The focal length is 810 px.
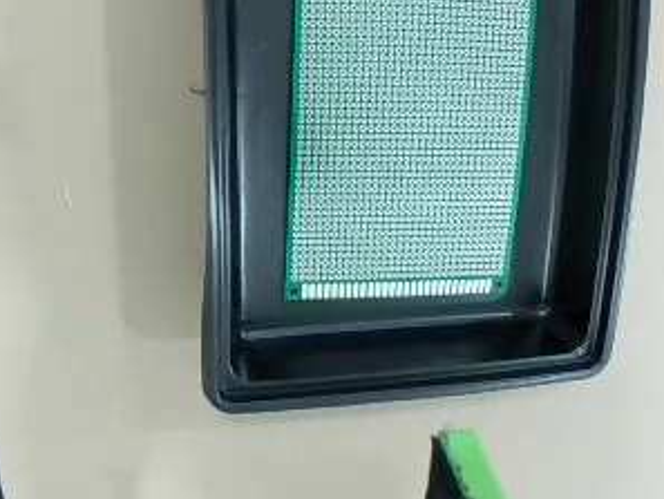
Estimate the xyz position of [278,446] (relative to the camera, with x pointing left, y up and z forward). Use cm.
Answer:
(1.9, -7.3, 29.4)

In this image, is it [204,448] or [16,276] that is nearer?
[16,276]

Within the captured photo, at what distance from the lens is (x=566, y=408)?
316 mm

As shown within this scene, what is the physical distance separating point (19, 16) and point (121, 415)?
14.2cm

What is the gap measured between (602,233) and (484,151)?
0.048 m

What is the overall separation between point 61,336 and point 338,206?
10.3 cm

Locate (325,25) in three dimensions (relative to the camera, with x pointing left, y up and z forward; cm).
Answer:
(0.1, 6.8, 24.0)

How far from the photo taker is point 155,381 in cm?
27.4

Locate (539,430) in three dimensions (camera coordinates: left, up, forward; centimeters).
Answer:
(-8.6, -7.3, 31.7)

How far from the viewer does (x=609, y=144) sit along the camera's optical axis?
0.248 m

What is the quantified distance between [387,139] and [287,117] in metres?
0.034

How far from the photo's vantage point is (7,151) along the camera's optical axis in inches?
9.25

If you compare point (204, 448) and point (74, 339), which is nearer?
point (74, 339)

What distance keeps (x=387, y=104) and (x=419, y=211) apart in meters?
0.038

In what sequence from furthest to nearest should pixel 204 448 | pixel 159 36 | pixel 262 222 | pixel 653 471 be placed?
pixel 653 471
pixel 204 448
pixel 262 222
pixel 159 36

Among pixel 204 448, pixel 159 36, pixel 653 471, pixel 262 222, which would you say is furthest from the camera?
pixel 653 471

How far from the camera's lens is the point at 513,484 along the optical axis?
0.325m

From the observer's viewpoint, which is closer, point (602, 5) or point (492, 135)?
point (602, 5)

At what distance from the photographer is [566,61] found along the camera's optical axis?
26.0 cm

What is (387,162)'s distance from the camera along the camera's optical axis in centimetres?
26.1

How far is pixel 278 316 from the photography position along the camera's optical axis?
27.2cm

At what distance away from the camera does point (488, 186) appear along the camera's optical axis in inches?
10.64

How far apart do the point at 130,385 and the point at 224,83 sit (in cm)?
11.9
